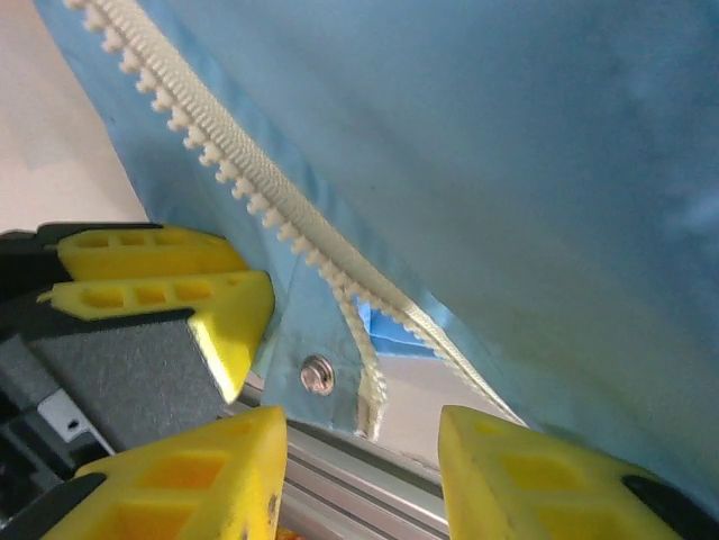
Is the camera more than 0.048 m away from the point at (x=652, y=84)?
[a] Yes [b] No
[a] Yes
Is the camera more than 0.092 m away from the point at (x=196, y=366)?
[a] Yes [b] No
[a] Yes
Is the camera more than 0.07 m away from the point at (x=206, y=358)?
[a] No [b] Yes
[b] Yes
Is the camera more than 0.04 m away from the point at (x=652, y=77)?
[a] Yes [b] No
[a] Yes
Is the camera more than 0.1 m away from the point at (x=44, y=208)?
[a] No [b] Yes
[b] Yes
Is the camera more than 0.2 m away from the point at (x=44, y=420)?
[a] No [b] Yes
[a] No
